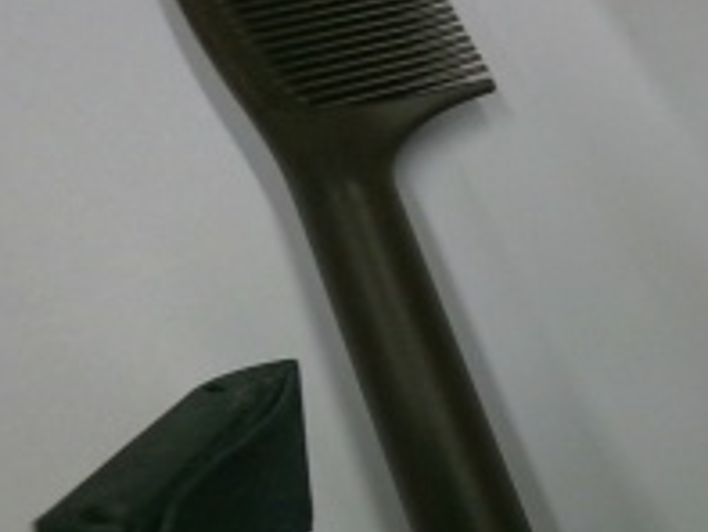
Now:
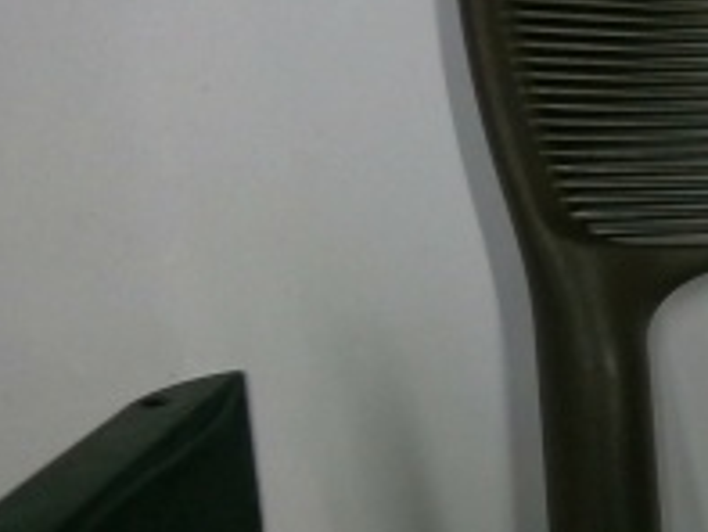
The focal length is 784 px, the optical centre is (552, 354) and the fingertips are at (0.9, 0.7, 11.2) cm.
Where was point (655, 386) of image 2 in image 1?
[419, 229]
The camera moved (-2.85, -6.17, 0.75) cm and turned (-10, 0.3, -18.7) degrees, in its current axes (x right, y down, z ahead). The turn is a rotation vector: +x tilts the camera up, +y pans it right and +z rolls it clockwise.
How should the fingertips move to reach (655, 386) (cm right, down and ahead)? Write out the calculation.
Match in image 1: (419, 229)
Lens distortion: small
With the camera's turn undone = (419, 229) rotated by (10, -0.3, 18.7) degrees = (481, 46)
Disparity in y = 46 - 386 = -340 px
Pixels from centre = 46 - 354 = -308 px
Depth = (focal length · move down - pixels from centre · move ahead) / disparity = (784 · (-6.17) - (-308) · 0.75) / (-340) = (-4837.28 - (-231)) / (-340) = -4606.28 / (-340) = 13.5 cm
Right of the camera = (x - centre x) · depth / focal length = (655 - 552) · 13.5 / 784 = 1.8 cm
Down from the camera = (y - centre y) · depth / focal length = (386 - 354) · 13.5 / 784 = 0.6 cm
Offset = (right, down, depth) - fingertips = (1.8, 0.6, 13.5) - (0.9, 0.7, 11.2) = (0.9, -0.1, 2.3) cm
Is that point where the fingertips would close? no
